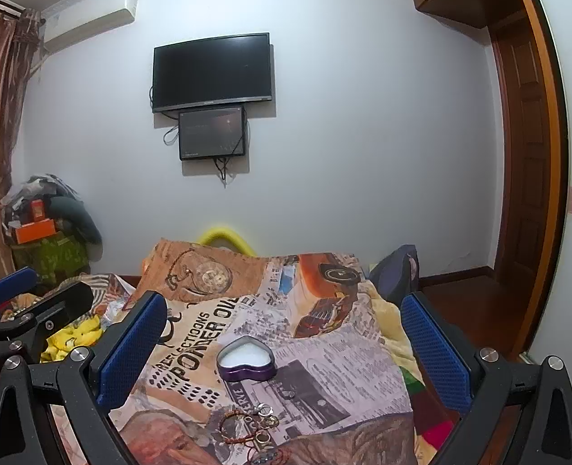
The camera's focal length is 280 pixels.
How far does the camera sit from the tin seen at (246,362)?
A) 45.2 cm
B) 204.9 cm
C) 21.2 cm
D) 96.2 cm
A) 45.2 cm
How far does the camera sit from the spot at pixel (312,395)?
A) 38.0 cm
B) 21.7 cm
A) 38.0 cm
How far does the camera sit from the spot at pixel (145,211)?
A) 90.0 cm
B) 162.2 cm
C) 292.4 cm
B) 162.2 cm
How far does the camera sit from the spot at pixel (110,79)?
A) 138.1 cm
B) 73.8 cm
A) 138.1 cm
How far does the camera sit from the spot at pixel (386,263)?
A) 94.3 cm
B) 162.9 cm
B) 162.9 cm
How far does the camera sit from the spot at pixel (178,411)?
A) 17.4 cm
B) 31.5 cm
B) 31.5 cm
